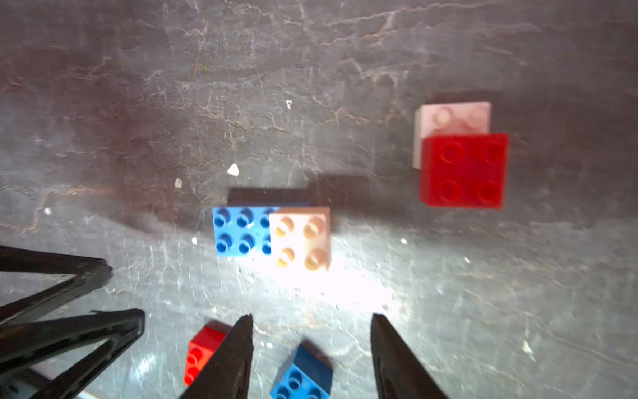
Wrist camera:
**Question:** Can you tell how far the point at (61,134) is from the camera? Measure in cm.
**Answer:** 19.5 centimeters.

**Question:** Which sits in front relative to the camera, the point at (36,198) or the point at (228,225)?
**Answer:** The point at (228,225).

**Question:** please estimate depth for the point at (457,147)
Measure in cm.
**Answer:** 11.1 centimeters.

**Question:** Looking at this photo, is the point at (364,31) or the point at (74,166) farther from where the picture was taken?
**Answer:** The point at (74,166).

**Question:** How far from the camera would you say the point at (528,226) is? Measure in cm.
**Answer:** 14.8 centimeters.

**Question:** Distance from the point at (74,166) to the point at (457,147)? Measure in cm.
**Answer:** 28.5 centimeters.

